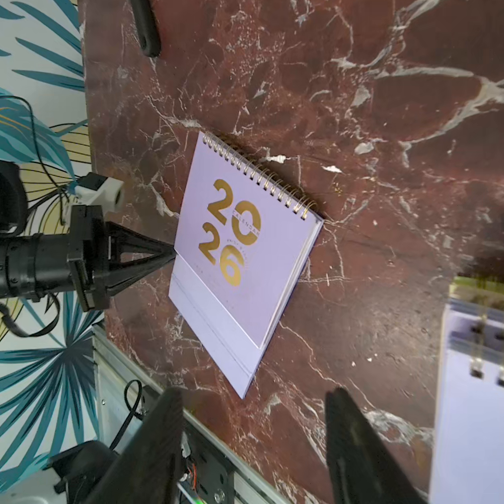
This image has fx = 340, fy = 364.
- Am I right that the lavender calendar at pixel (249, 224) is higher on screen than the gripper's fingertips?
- yes
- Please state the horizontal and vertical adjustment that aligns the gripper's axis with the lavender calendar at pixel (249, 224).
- left: 0.6 cm, then down: 5.4 cm
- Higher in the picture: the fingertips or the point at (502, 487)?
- the fingertips
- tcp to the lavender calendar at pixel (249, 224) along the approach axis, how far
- ~20.4 cm
